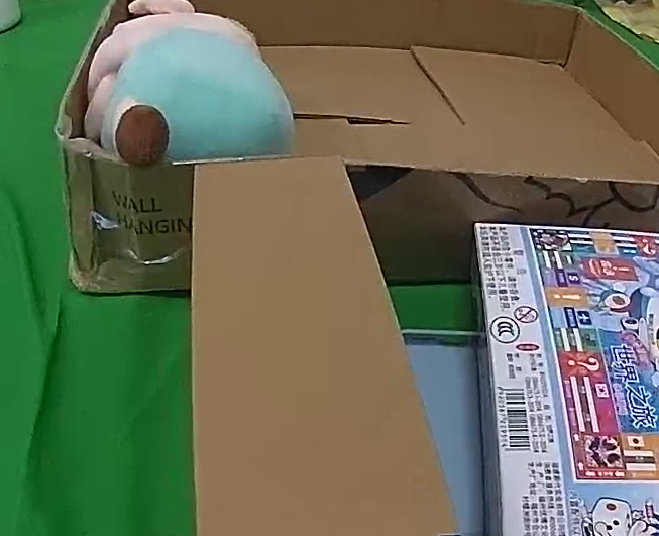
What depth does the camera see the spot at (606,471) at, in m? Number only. 0.177
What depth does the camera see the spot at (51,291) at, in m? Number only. 0.305
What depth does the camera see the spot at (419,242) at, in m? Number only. 0.302
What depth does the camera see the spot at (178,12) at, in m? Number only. 0.358
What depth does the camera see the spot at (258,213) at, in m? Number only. 0.220
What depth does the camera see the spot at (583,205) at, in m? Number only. 0.297
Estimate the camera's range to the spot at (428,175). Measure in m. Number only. 0.277
